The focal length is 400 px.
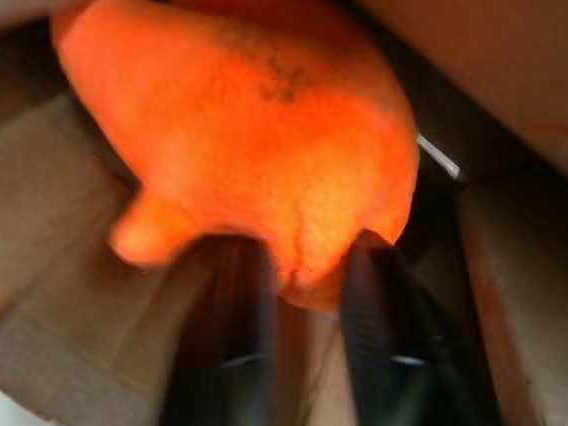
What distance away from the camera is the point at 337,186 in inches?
3.27

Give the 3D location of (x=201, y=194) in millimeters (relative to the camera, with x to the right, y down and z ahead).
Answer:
(-18, -4, 86)

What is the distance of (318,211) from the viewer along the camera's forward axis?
82 millimetres

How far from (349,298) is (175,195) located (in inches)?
1.77

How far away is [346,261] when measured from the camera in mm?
84

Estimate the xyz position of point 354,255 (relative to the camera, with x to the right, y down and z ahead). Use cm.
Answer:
(1.5, 0.9, 8.2)

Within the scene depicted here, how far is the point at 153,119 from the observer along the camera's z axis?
91 millimetres

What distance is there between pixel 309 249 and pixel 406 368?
0.03 meters

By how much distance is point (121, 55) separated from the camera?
99mm

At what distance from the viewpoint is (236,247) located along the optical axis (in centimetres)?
7.9

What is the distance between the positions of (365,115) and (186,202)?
0.147ft

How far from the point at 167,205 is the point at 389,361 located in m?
0.06

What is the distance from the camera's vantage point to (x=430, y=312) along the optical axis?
7.0cm

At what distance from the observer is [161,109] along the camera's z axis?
9.0cm

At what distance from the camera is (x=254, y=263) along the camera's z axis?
76 millimetres

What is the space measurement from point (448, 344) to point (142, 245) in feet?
0.23

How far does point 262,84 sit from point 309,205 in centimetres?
2.9

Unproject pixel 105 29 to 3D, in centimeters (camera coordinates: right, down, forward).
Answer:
(-4.6, -4.8, 10.1)
